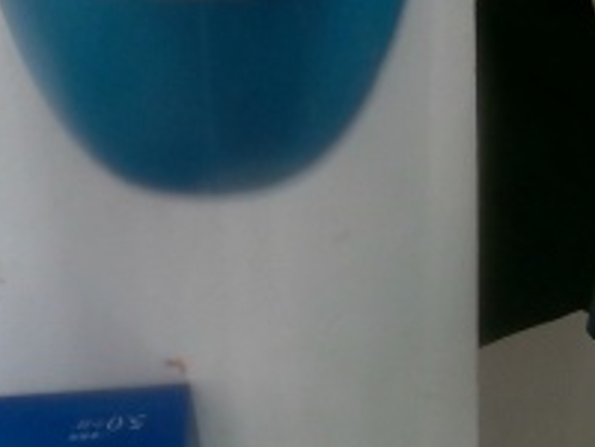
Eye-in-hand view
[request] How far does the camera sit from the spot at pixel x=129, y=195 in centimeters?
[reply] 28.3
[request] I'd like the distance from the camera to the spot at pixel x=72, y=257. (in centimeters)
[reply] 29.1
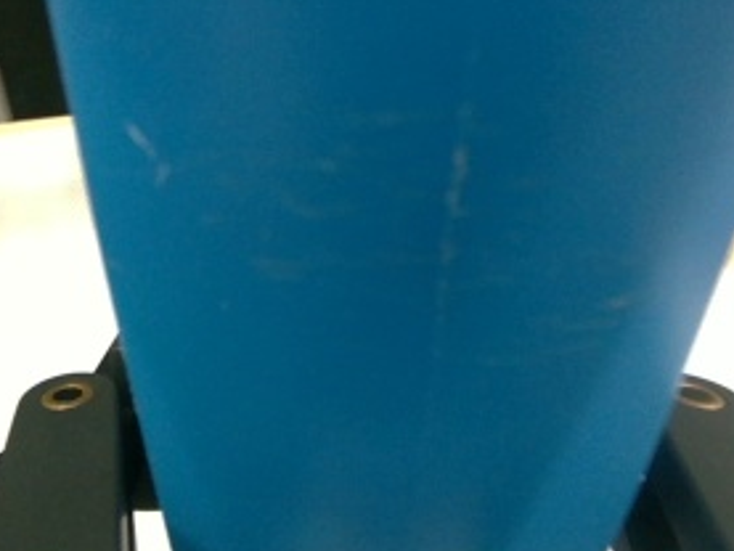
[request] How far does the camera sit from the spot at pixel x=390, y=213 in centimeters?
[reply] 4.2
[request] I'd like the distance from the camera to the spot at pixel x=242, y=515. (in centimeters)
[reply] 6.0
